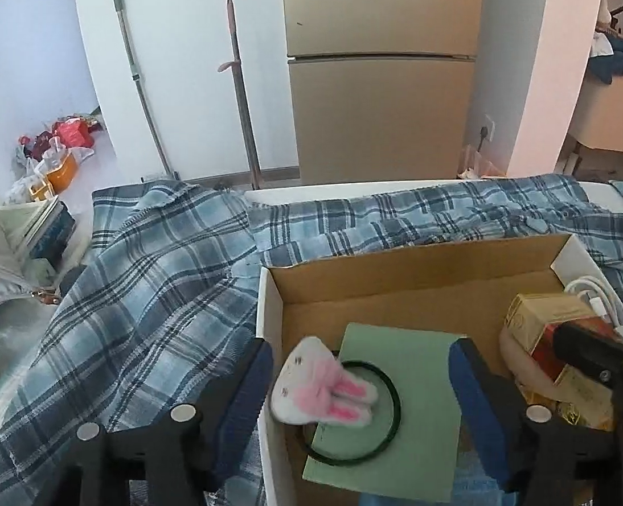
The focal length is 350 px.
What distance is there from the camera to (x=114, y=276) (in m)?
0.24

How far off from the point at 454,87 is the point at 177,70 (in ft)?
3.59

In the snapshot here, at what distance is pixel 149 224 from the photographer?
280 millimetres

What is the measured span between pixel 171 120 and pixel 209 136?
0.20 metres

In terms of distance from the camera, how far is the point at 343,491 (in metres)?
0.16

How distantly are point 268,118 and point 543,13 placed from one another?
1.16 meters

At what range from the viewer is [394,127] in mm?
956

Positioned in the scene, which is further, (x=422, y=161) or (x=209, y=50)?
(x=209, y=50)

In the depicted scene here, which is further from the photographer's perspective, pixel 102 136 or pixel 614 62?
pixel 102 136

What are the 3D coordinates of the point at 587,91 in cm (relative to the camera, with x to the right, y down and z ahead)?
(102.3, -63.1, 91.3)

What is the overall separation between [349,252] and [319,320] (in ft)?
0.22

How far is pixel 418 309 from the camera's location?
0.24 metres

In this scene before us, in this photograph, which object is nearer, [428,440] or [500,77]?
[428,440]

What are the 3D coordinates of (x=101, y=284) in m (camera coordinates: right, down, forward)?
(-0.163, 0.023, 0.234)

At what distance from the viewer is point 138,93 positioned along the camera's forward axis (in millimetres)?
1298

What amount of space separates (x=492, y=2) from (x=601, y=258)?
1.29 meters

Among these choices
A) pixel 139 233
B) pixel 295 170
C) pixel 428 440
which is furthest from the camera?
pixel 295 170

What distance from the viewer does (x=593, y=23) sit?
0.68 metres

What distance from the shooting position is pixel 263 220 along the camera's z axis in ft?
1.01

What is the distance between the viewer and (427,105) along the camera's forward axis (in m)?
0.90

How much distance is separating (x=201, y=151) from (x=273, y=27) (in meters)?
0.67

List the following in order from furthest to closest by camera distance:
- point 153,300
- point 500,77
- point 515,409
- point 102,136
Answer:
point 102,136
point 500,77
point 153,300
point 515,409

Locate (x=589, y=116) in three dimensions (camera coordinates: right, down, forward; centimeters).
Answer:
(105.3, -54.4, 96.2)
